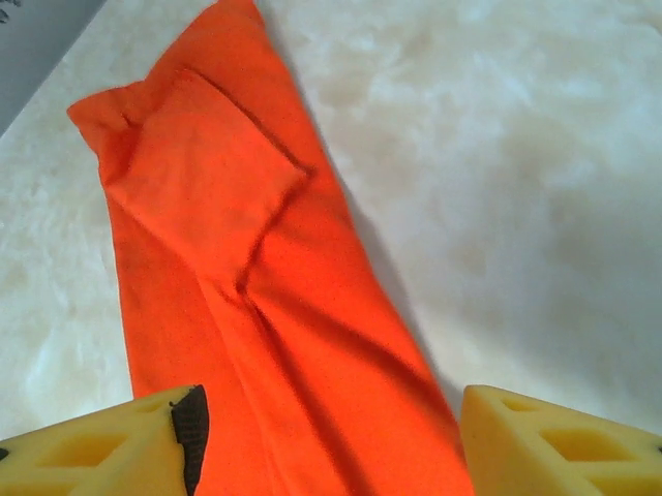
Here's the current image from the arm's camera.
How far is pixel (432, 268) from where the picture was taken?
1: 8.5 in
2: 16.1 in
3: 4.5 in
4: 30.4 in
=> 1
How far into the scene is pixel (219, 446), counting from the camera?
1: 4.3 in
2: 8.4 in
3: 16.2 in
=> 2
Quick one: depth of pixel (505, 367)?
1: 7.4 in
2: 13.2 in
3: 4.2 in
4: 23.4 in
=> 1
Give me the depth of pixel (529, 79).
1: 5.9 in
2: 9.4 in
=> 2
Guess how far pixel (517, 360) is from the lens.
1: 14.7 in
2: 7.4 in
=> 2
What depth would a depth sensor at the camera report for pixel (654, 188)?
1: 7.6 in
2: 15.6 in
=> 1
What's the distance from my viewpoint to pixel (131, 464)?
1: 3.6 in
2: 2.4 in
=> 2
If you measured straight from pixel (654, 188) to pixel (529, 79) with a ruler, what would you get?
1: 3.6 in
2: 2.1 in
=> 1
